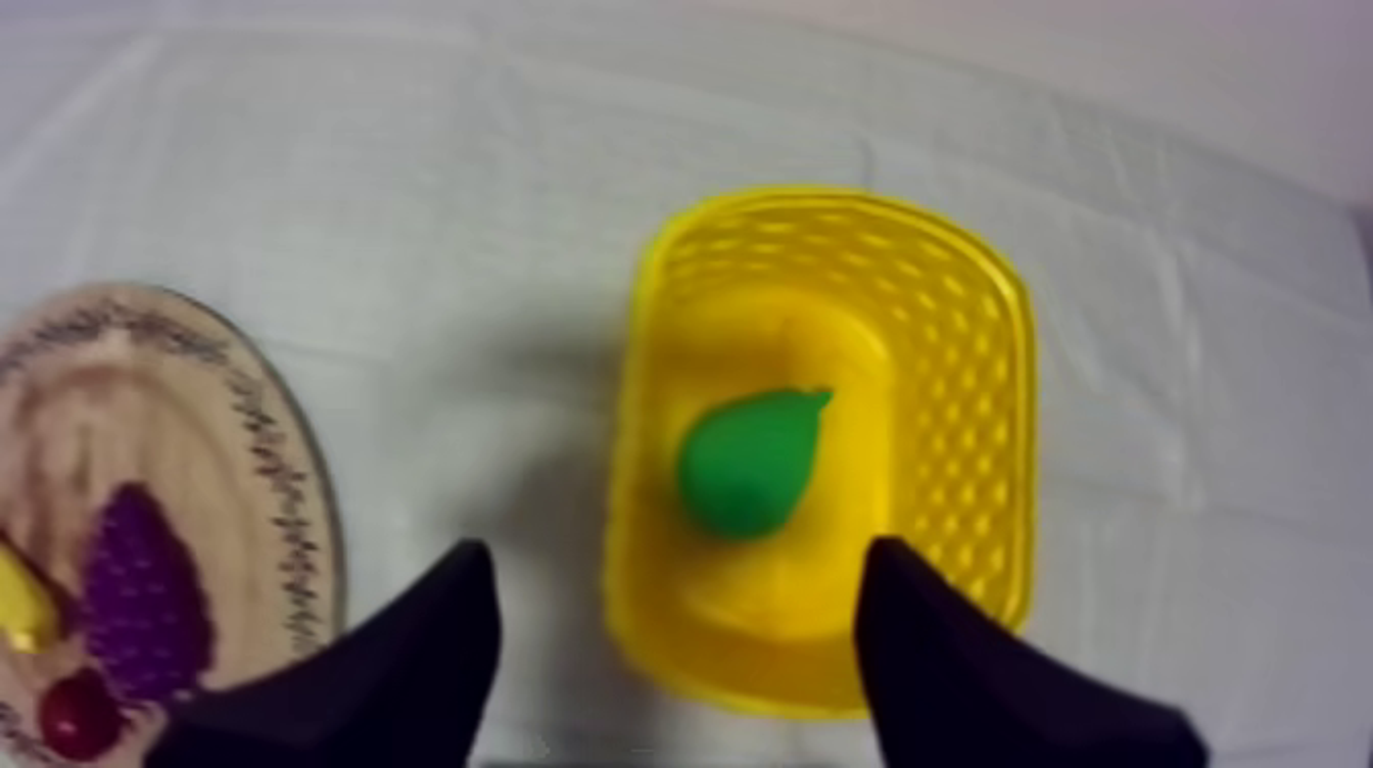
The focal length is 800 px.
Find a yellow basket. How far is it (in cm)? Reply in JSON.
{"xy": [818, 286], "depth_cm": 43.2}
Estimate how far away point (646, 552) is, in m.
0.403
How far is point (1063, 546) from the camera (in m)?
0.445
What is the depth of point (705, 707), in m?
0.393
